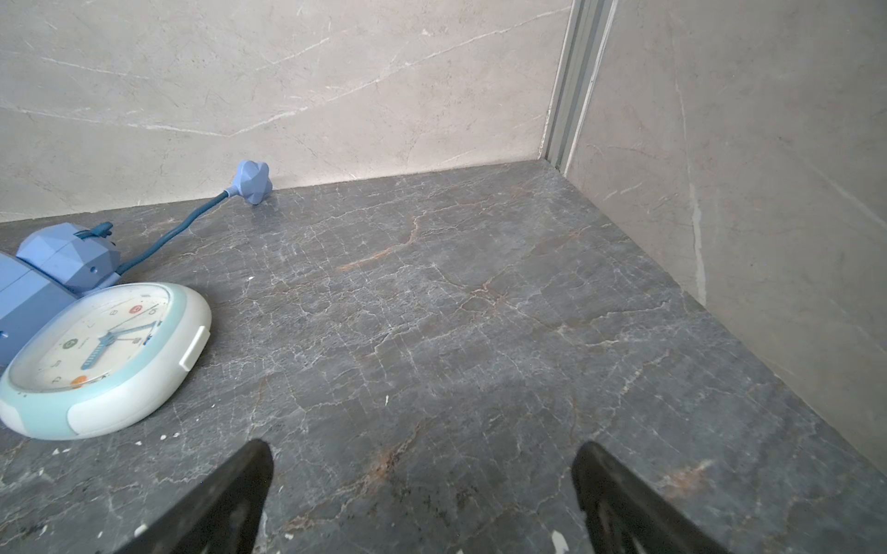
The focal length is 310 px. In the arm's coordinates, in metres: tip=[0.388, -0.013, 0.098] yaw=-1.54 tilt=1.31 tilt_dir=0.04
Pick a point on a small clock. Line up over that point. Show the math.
Small clock: pixel (109, 358)
Going straight down, the gripper lands at: (425, 531)
Gap right in the image ≈ -0.197 m
Gap up in the image ≈ 0.079 m
Image right, in the arm's axes = (cos(yaw), sin(yaw)) = (cos(-1.54), sin(-1.54)) = (0.031, -1.000)
Image up, in the arm's axes = (-sin(yaw), cos(yaw)) = (1.000, 0.031)
Move = gap right × image right + gap up × image up = -0.197 × (0.031, -1.000) + 0.079 × (1.000, 0.031) = (0.073, 0.199) m
Target = tip + move = (0.388, -0.013) + (0.073, 0.199) = (0.461, 0.186) m
Length of the move = √(0.073² + 0.199²) = 0.212 m
Already lined up (within 0.02 m)? 0.212 ≥ 0.02, so no
